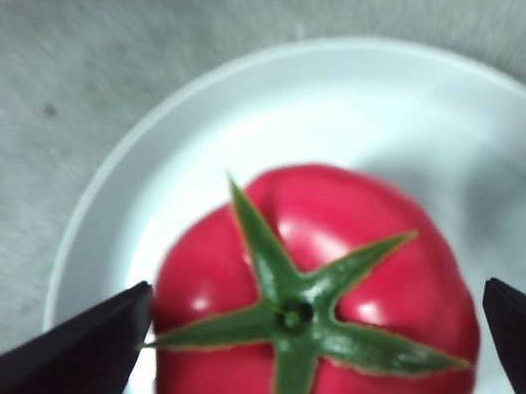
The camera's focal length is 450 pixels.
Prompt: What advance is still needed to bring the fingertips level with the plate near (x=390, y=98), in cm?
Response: 4.6 centimeters

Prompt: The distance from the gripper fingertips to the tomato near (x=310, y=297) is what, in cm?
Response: 3.8 centimeters

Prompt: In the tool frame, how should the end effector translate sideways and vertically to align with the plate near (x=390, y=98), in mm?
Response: 23 millimeters to the right, 45 millimeters up

